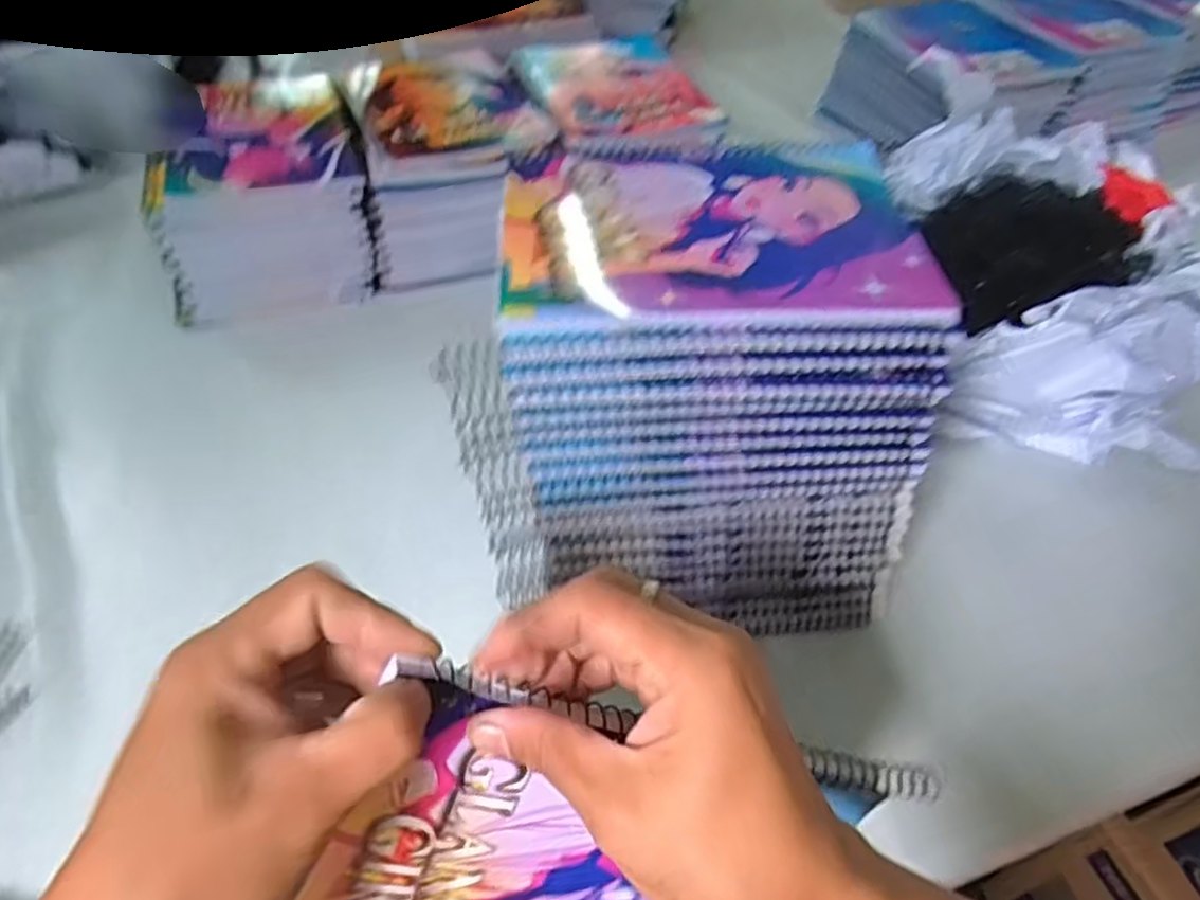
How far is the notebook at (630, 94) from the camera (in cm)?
73.4
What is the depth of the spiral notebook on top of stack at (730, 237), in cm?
37.2
